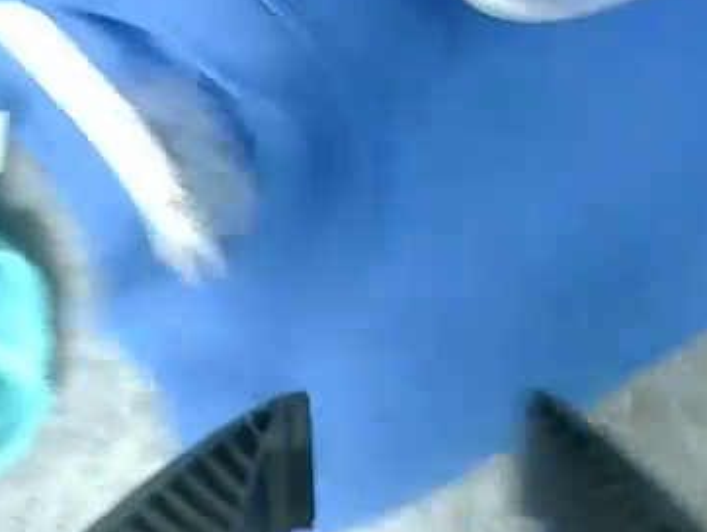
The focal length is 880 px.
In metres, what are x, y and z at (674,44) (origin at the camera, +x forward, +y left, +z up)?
(0.179, -0.065, 0.045)

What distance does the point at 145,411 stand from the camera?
0.21 m

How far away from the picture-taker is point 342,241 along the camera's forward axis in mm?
193

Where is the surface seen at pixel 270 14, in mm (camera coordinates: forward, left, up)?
(175, 16, 50)

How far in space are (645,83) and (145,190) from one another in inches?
4.18

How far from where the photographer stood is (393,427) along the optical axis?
201mm

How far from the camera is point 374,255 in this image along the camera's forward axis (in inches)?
7.65

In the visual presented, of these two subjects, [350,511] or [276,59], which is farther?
[350,511]

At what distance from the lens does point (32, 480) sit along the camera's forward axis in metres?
0.22

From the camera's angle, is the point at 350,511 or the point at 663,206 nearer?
the point at 663,206

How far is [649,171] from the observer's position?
0.600ft

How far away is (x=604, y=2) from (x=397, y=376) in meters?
0.09

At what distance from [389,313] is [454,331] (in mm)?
15

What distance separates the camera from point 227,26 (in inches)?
6.88

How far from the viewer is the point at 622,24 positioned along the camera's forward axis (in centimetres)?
18.1

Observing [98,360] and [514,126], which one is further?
[98,360]

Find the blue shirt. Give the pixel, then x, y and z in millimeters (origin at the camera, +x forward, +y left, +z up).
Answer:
(526, 188), at (189, -37, 17)

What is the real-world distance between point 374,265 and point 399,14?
0.05m
